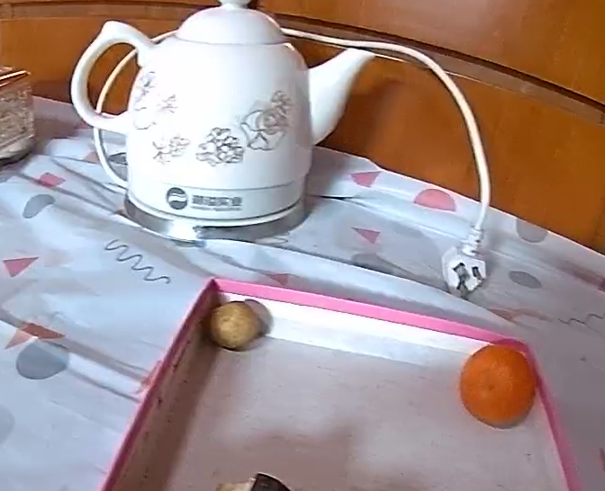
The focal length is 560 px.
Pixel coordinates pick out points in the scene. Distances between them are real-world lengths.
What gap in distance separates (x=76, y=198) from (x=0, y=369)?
217 mm

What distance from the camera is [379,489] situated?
0.221 m

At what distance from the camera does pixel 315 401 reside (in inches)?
10.53

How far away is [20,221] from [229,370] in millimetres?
248

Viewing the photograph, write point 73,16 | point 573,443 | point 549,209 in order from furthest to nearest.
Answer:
point 73,16, point 549,209, point 573,443

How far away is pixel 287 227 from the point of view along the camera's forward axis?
45.5 cm

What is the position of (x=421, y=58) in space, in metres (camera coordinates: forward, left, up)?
(0.440, -0.097, 0.161)

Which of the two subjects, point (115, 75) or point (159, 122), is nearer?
point (159, 122)

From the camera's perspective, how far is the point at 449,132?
505 mm

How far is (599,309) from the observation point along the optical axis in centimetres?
42.5

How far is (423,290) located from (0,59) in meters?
0.639

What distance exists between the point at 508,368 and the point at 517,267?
9.00 inches

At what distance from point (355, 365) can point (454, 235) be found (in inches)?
9.17

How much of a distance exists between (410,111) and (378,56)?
0.061 metres

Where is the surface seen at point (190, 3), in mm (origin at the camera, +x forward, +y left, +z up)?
(543, 114, 265)

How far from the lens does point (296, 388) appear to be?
0.273m

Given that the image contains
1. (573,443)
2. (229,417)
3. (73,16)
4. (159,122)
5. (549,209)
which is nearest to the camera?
(229,417)

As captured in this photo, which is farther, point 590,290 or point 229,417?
point 590,290

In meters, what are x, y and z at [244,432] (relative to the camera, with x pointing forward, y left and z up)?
(0.241, 0.027, -0.085)

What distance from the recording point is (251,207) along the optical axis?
418 millimetres

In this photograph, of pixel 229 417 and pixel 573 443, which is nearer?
pixel 229 417

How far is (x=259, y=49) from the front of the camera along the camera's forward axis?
1.266 ft

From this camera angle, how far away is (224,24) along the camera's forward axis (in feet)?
1.272
